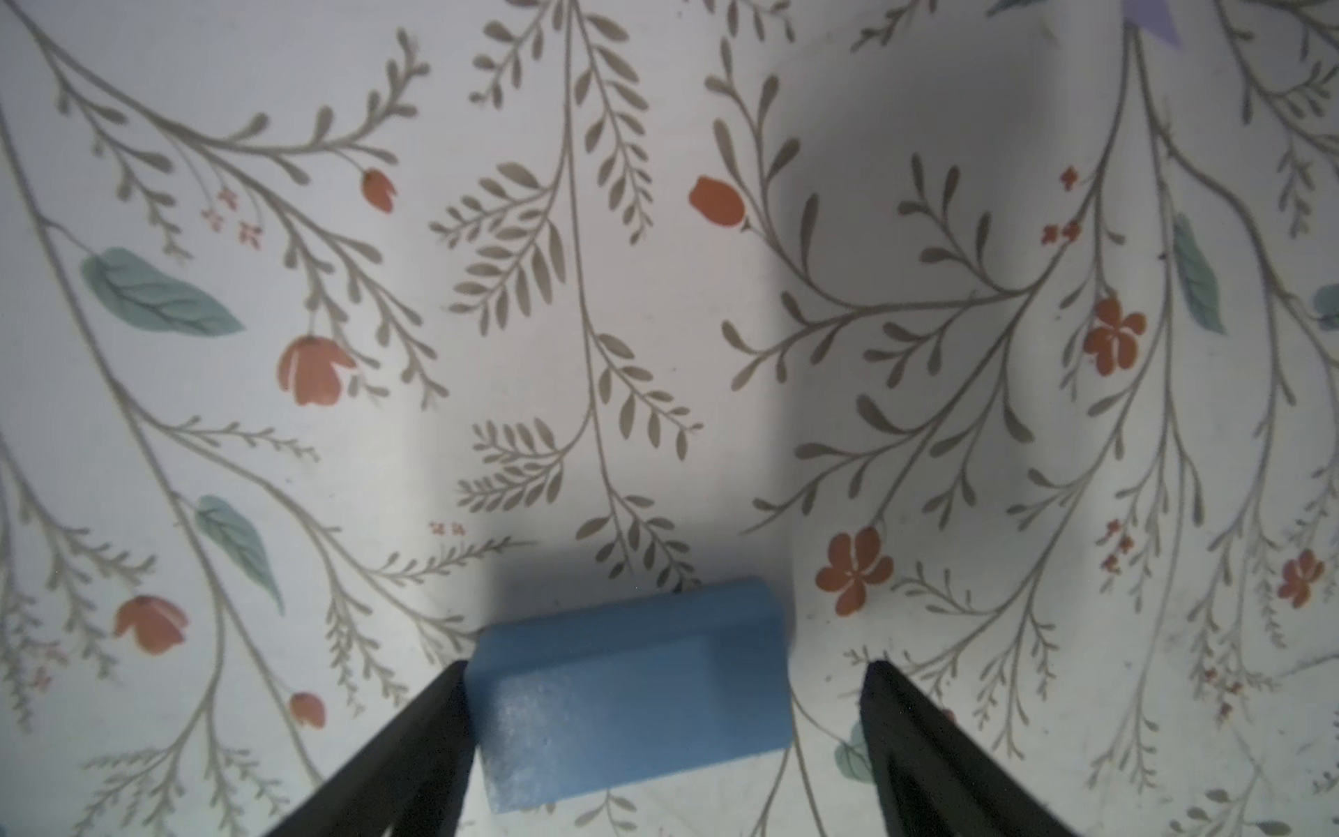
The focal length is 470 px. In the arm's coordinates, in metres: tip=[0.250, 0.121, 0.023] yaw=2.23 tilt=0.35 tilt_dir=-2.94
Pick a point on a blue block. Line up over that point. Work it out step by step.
Blue block: pixel (629, 695)
Where the gripper would land: (670, 683)
Gap right in the image: about -0.008 m
Gap up in the image: about 0.003 m
Image right, in the arm's axes = (cos(yaw), sin(yaw)) = (cos(2.23), sin(2.23)) = (-0.612, 0.790)
Image up, in the arm's axes = (-sin(yaw), cos(yaw)) = (-0.790, -0.612)
Move = gap right * image right + gap up * image up = -0.008 * (-0.612, 0.790) + 0.003 * (-0.790, -0.612) = (0.003, -0.008) m
Target = tip + move = (0.250, 0.121) + (0.003, -0.008) = (0.253, 0.113) m
Distance to move = sqrt(0.003^2 + (-0.008)^2) = 0.009 m
Lined up to begin with (within 0.02 m)? 0.009 < 0.02, so yes
